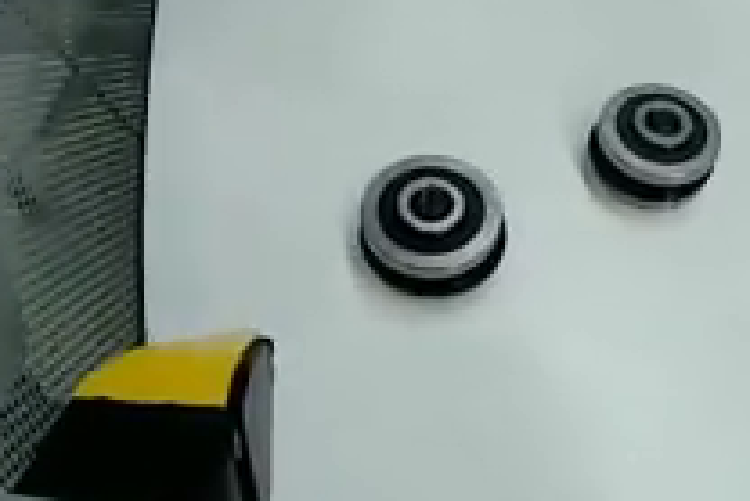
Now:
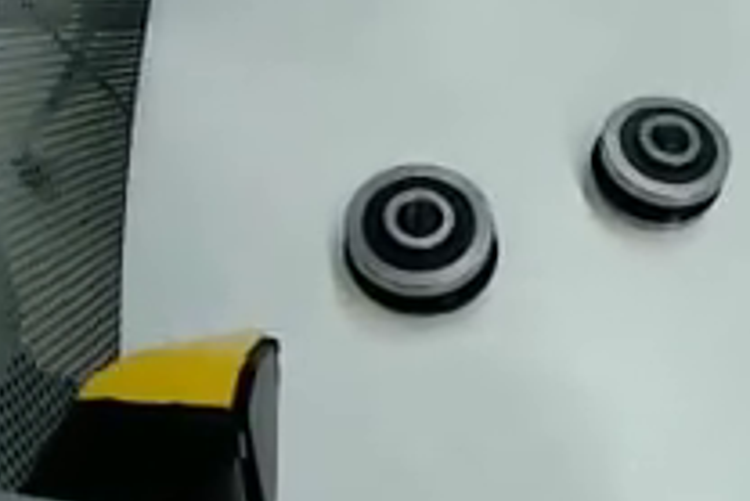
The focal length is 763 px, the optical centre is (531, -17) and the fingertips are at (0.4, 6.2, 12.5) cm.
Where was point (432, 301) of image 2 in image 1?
[444, 283]
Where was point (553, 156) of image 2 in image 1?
[552, 142]
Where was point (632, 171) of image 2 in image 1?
[629, 153]
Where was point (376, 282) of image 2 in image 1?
[391, 266]
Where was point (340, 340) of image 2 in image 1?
[354, 325]
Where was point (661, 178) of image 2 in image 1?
[656, 159]
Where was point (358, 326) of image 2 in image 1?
[373, 309]
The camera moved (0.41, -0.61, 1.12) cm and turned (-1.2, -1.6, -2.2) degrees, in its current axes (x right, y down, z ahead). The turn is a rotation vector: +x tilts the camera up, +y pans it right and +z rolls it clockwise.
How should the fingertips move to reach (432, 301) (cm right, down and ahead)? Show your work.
Match in image 1: (444, 283)
Lens distortion: too large to triangulate
Estimated depth ≈ 19.1 cm
Right of the camera ≈ -2.6 cm
Down from the camera ≈ 8.6 cm
Offset = (right, down, depth) - fingertips = (-2.6, 8.6, 19.1) - (0.4, 6.2, 12.5) = (-3.0, 2.4, 6.6) cm
Is that point where the fingertips would close? no
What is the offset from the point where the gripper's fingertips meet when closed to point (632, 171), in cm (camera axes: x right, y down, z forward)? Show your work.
Match in image 1: (629, 153)
Lens distortion: small
With the camera's turn undone = (629, 153) rotated by (1.2, 1.6, 2.2) degrees = (644, 141)
Parallax in y = 141 - 171 = -30 px
Pixels from centre = 141 - (-17) = 158 px
Depth = (focal length × move down - pixels from centre × move ahead) / parallax = (763 × (-0.61) - 158 × 1.12) / (-30) = (-465.43 - 176.96) / (-30) = -642.39 / (-30) = 21.4 cm
Right of the camera = (x - centre x) × depth / focal length = (632 - 531) × 21.4 / 763 = 2.8 cm
Down from the camera = (y - centre y) × depth / focal length = (171 - (-17)) × 21.4 / 763 = 5.3 cm
Offset = (right, down, depth) - fingertips = (2.8, 5.3, 21.4) - (0.4, 6.2, 12.5) = (2.4, -0.9, 8.9) cm
Is that point where the fingertips would close? no
